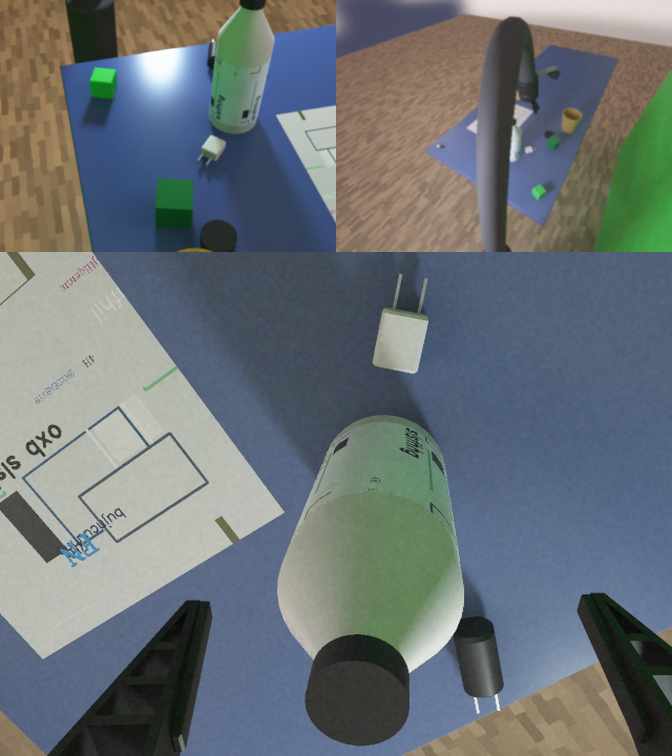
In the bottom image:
[request] Can you tell how far the plug @ (401, 336) is from the camera? Answer in a sentence.
[reply] That's 0.321m.
[request] Relative to the camera, is point (304, 567) farther off than point (267, 687)? Answer yes or no.
[reply] no
[request] How far from the plug @ (401, 336) is the bottle @ (372, 577)? Tell me briefly.
[reply] Straight line: 0.158m.
[request] Say whether point (140, 358) is located less than 0.5m from the camera that shot this. Answer yes or no.
[reply] yes
